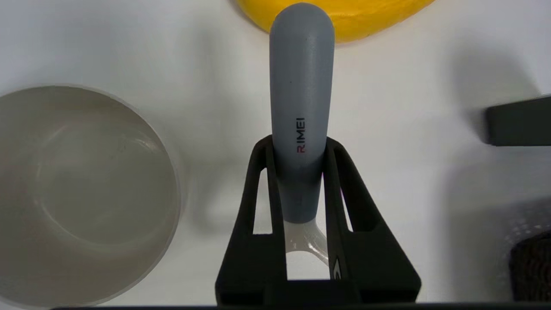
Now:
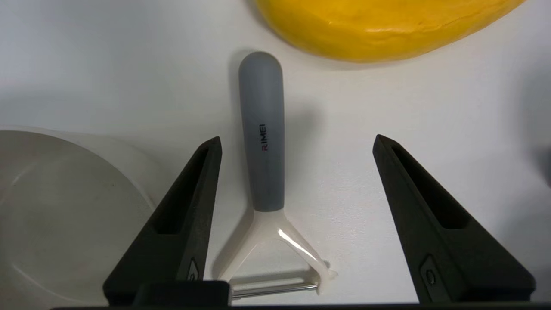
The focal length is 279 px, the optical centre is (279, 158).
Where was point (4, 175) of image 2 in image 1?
[40, 135]
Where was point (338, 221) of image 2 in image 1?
hidden
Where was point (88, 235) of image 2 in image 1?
[106, 187]
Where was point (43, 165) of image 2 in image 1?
[69, 129]
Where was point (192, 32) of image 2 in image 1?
[186, 24]
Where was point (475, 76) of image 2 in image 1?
[415, 54]
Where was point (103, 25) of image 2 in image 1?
[114, 19]
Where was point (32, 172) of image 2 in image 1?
[60, 135]
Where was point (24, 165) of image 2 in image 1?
[55, 127]
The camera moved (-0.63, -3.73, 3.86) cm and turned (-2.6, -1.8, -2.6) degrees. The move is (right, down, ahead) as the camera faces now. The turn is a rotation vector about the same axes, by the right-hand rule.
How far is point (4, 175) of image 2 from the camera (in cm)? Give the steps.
Match in image 1: (40, 135)
Lens distortion: small
Corrected for the turn = (40, 135) rotated by (2.6, 1.8, 2.6) degrees = (55, 113)
Disparity in y = 113 − 175 = -62 px
Pixels from centre = 113 − 158 = -45 px
Depth = (focal length × move down − pixels from centre × move ahead) ÷ disparity = (279 × (-3.73) − (-45) × 3.86) ÷ (-62) = (-1040.67 − (-173.7)) ÷ (-62) = -866.97 ÷ (-62) = 14.0 cm
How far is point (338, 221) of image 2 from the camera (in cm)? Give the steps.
Match in image 1: hidden, so can't triangulate
Depth ≈ 17.9 cm
